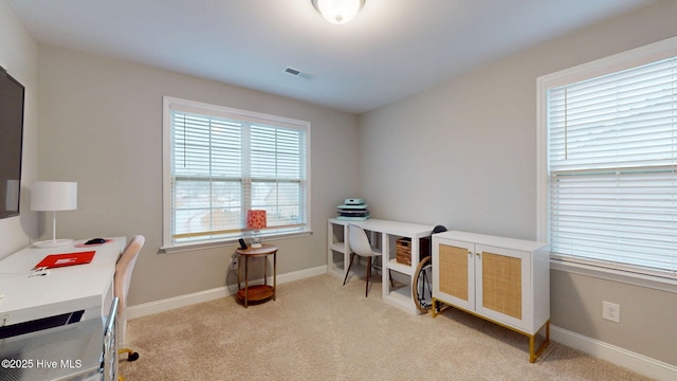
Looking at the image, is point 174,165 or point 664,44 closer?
point 664,44

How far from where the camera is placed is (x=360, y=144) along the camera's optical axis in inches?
159

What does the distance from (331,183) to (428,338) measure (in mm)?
2310

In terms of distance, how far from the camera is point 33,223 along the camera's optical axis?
6.57 feet

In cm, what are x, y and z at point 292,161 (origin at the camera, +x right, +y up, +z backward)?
(-63, 40, -350)

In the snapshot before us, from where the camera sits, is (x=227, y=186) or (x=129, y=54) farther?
(x=227, y=186)

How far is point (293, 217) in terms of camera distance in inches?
138

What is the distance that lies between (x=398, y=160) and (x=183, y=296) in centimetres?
295

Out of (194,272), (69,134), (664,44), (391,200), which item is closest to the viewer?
(664,44)

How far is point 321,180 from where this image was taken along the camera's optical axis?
12.1ft

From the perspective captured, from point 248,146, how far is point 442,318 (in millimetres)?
2813

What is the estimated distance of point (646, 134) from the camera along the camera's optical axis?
170 centimetres

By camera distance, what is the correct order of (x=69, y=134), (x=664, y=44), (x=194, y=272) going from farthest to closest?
(x=194, y=272)
(x=69, y=134)
(x=664, y=44)

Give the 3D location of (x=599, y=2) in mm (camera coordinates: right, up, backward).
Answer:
(1674, 1206, -1642)

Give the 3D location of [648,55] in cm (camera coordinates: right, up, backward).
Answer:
(203, 88, -167)

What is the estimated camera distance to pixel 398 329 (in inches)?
88.7

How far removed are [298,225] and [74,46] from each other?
276cm

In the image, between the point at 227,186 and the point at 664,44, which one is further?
the point at 227,186

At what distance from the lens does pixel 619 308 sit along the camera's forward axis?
1792 mm

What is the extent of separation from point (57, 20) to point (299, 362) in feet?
9.82

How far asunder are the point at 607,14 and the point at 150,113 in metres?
3.81

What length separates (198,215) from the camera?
2797 millimetres

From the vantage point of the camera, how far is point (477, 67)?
2490 mm
